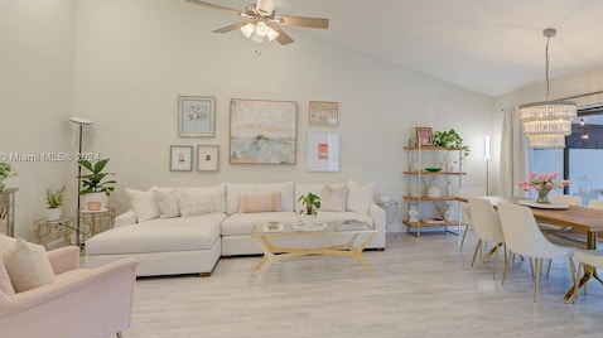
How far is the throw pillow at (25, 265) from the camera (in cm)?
161.8
